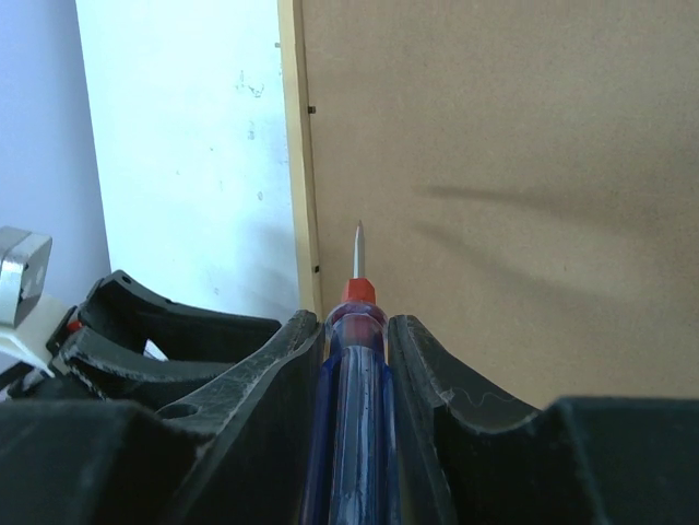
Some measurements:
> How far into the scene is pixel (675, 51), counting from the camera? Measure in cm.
Approximately 16.2 centimeters.
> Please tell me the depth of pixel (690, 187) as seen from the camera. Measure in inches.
It's 6.6 inches away.
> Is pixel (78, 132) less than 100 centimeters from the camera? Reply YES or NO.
YES.
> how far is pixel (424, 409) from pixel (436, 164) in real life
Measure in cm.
I'd say 18.7 centimeters.
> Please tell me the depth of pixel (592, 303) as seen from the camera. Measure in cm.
That's 20.1 centimeters.
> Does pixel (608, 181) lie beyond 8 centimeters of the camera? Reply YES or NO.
YES.
